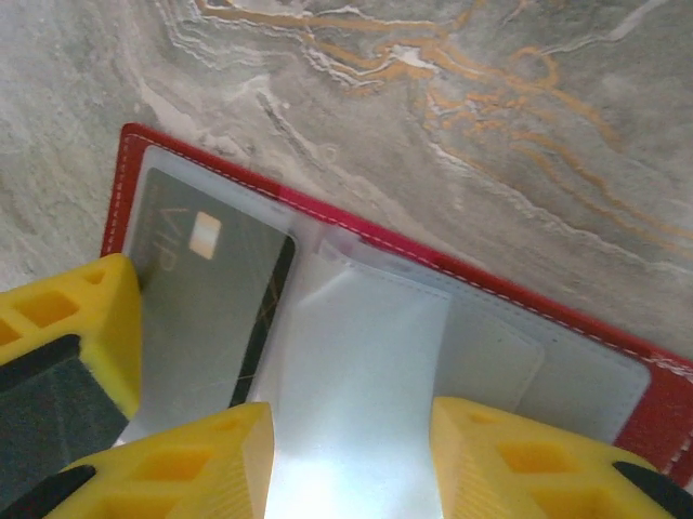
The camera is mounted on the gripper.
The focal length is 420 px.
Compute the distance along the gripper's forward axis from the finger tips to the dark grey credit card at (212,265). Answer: 36mm
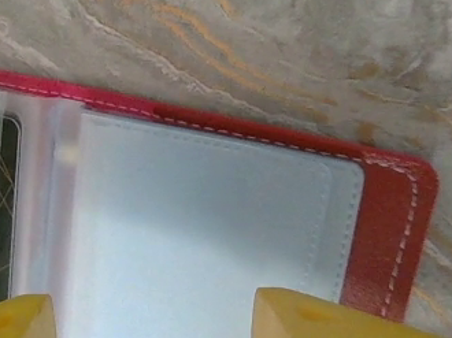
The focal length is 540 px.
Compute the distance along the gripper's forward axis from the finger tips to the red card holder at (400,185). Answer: 20mm
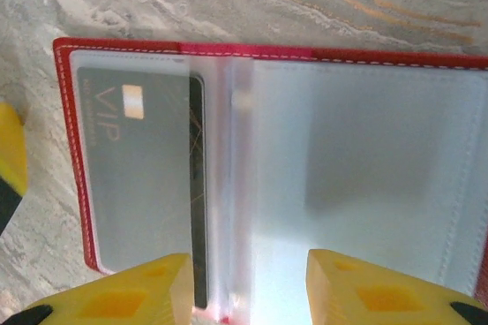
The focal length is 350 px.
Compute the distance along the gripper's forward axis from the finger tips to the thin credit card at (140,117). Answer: 43mm
